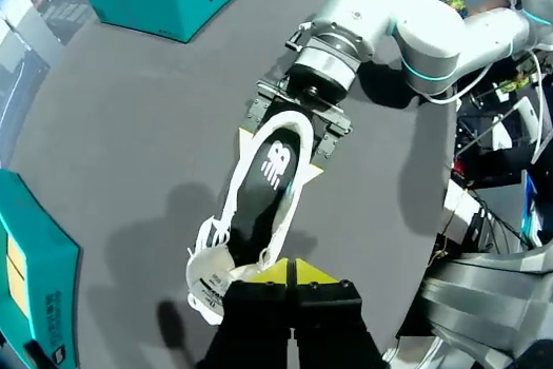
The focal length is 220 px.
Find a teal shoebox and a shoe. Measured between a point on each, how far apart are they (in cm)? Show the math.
Teal shoebox: pixel (173, 8), depth ≈ 22.2 cm
Shoe: pixel (240, 244), depth ≈ 27.6 cm
Offset in the image plane ≈ 36.4 cm
Depth offset = 27.6 − 22.2 = 5.4 cm
Straight-line distance = √(offset in the image plane² + depth offset²) = √(36.4² + 5.4²) = 36.8 cm
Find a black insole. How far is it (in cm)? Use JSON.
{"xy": [273, 169], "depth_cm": 28.7}
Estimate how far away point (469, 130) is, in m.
1.586
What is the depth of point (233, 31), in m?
0.336
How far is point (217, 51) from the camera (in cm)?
32.4
